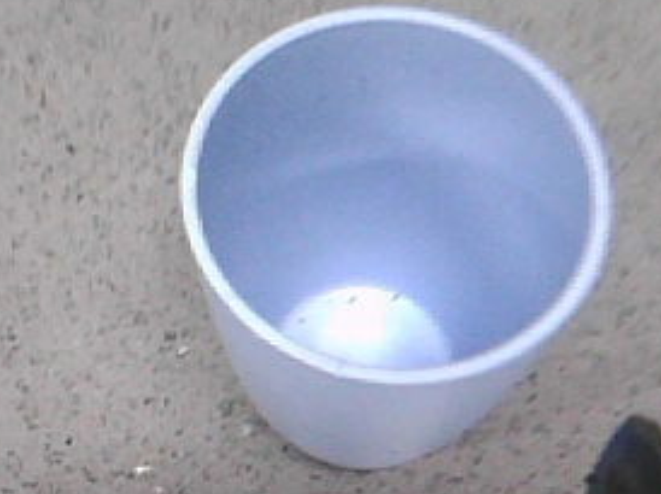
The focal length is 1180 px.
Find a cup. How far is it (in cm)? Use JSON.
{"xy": [396, 206], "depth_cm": 28.8}
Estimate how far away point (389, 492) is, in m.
0.301
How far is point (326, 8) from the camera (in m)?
0.363
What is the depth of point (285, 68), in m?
0.233
